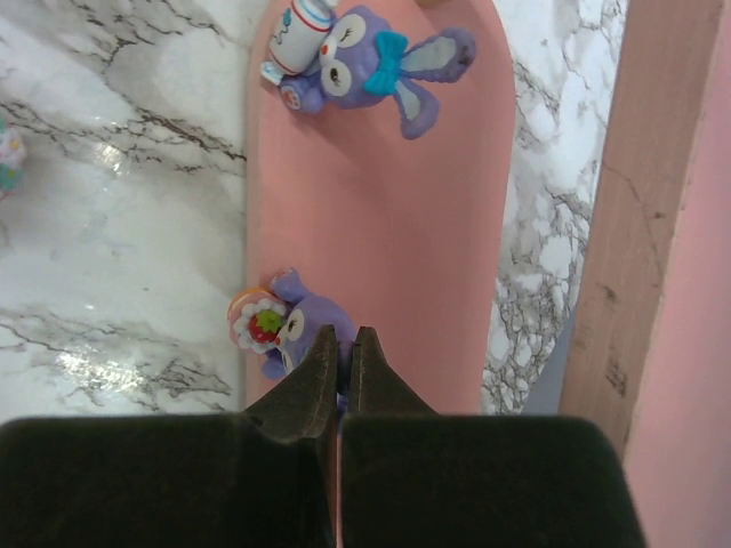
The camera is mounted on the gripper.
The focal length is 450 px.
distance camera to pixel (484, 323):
32.5 centimetres.
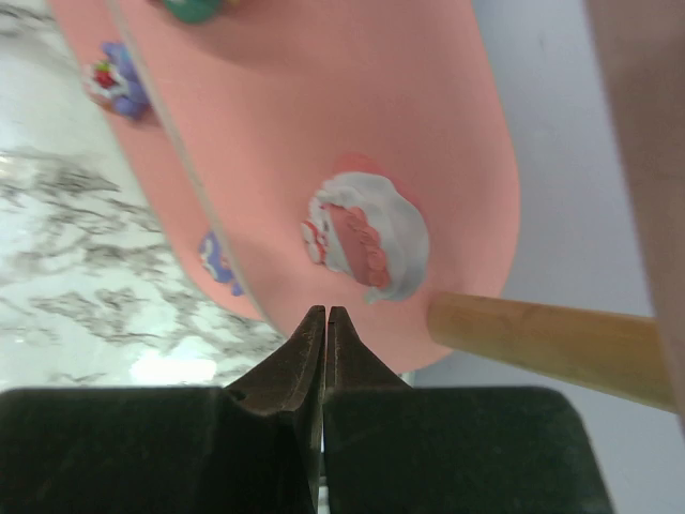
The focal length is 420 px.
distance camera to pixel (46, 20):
29.6 centimetres.
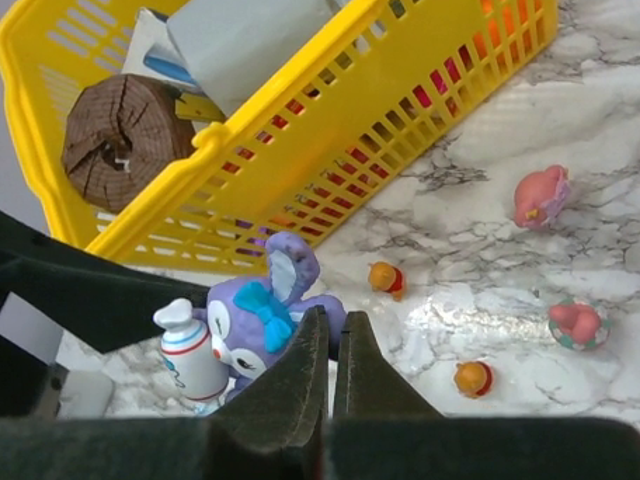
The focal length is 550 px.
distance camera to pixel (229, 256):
50.2 centimetres.
